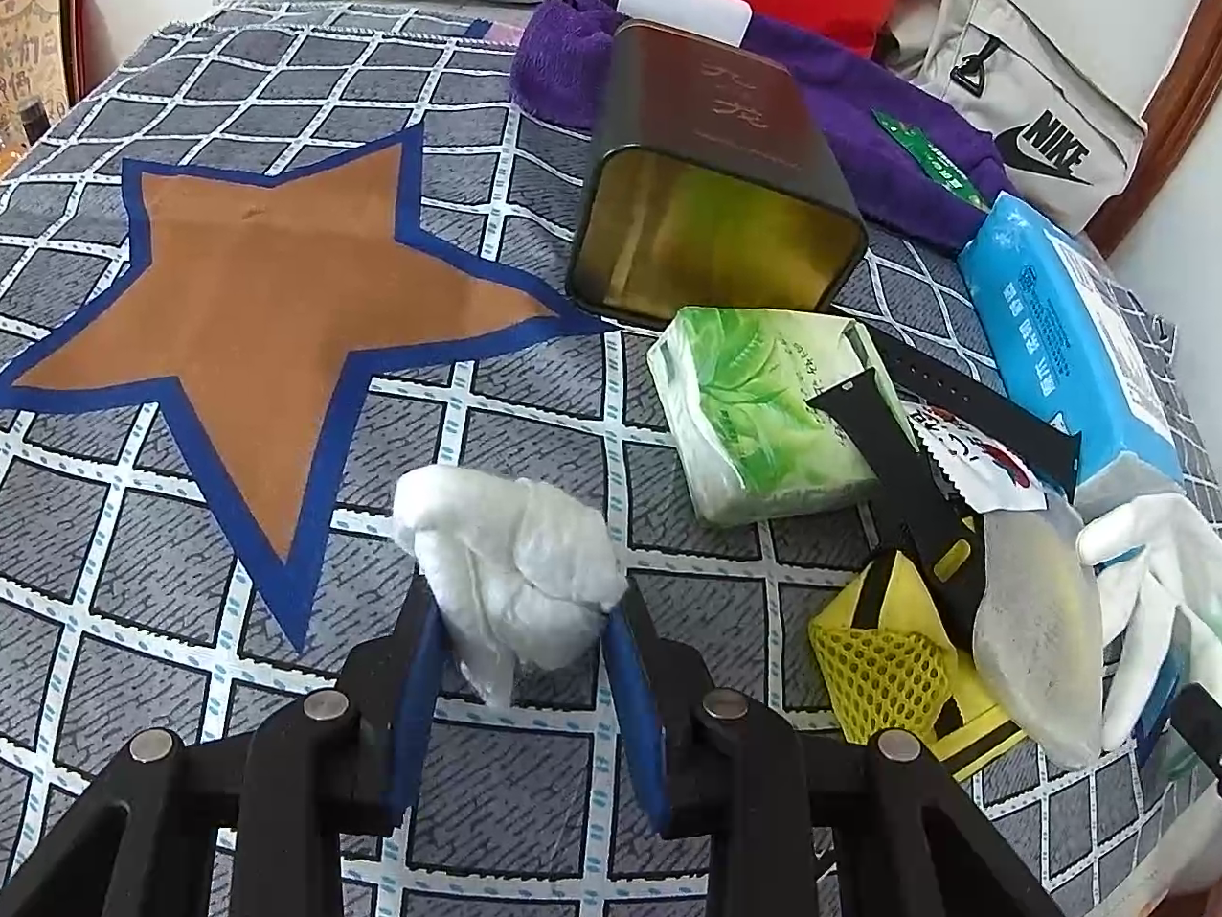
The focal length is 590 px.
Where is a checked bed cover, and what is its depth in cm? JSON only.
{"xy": [52, 545], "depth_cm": 11.4}
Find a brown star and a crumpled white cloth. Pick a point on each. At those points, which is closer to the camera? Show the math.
Brown star: pixel (256, 297), depth ≈ 16.2 cm
Crumpled white cloth: pixel (512, 561), depth ≈ 10.8 cm
Comparison: 10.8 < 16.2
Answer: crumpled white cloth
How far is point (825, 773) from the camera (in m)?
0.066
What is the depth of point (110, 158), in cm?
18.6
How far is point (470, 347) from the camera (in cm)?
16.5
